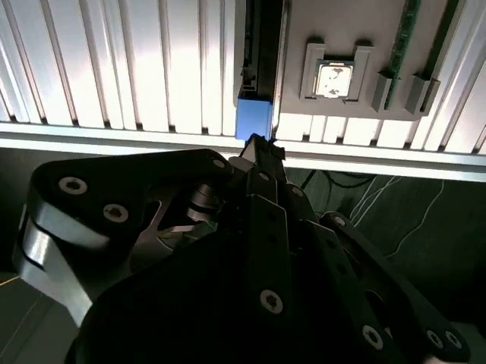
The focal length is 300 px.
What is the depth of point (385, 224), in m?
1.445
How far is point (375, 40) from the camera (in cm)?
28.6
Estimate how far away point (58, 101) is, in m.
0.347
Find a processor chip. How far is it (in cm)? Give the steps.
Location: (335, 75)
Endpoints: (331, 97), (336, 62)
Span in pixels = √((336 - 331)² + (97 - 62)²) = 35 px
Physical span ≈ 3.3 cm
Distance from the camera = focal length · physical span / span in pixels = 300 · 3.3 / 35 = 28.3 cm
